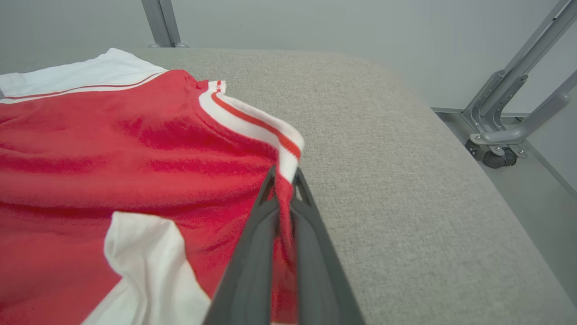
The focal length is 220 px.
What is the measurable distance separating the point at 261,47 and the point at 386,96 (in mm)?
428

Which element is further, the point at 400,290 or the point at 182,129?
the point at 182,129

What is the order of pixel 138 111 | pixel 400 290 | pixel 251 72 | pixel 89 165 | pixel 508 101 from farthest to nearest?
pixel 508 101
pixel 251 72
pixel 138 111
pixel 89 165
pixel 400 290

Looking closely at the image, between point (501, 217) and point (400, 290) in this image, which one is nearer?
point (400, 290)

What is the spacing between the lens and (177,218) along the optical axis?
146 mm

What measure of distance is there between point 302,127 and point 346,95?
0.082 m

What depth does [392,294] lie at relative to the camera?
0.413 feet

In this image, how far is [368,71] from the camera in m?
0.304

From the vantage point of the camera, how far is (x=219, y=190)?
15.1 cm

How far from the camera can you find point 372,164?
0.190m

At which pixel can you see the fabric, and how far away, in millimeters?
[157, 157], 163 millimeters

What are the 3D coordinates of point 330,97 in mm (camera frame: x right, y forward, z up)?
(48, 247, 69)

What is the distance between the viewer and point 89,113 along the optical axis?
0.188 meters

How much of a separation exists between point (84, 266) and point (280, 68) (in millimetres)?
263

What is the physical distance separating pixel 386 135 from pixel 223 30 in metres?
0.515

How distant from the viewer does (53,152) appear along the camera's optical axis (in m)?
0.156

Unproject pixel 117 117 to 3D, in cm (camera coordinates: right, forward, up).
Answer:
(-14.5, 18.5, 3.6)

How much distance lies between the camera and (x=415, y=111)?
25.0cm
